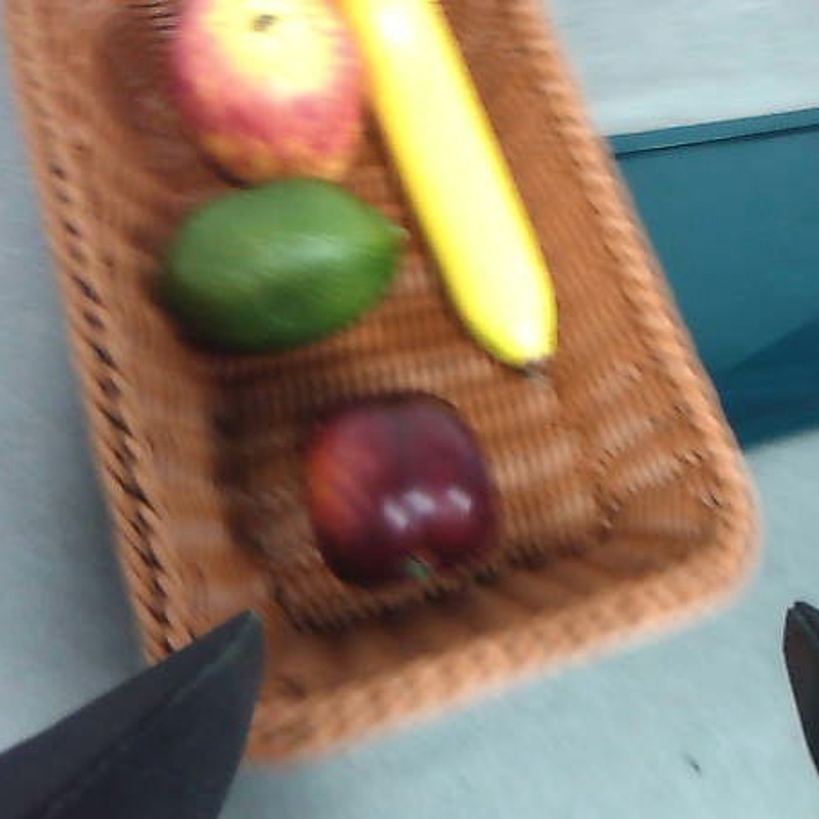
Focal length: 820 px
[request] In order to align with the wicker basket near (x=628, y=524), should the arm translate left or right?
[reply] right
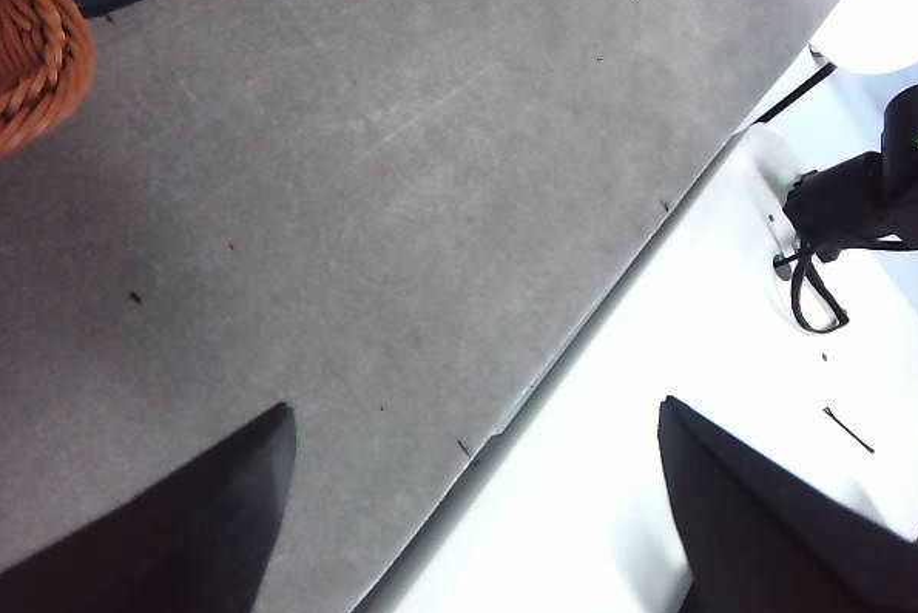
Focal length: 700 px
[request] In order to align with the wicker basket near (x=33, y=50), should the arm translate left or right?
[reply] left
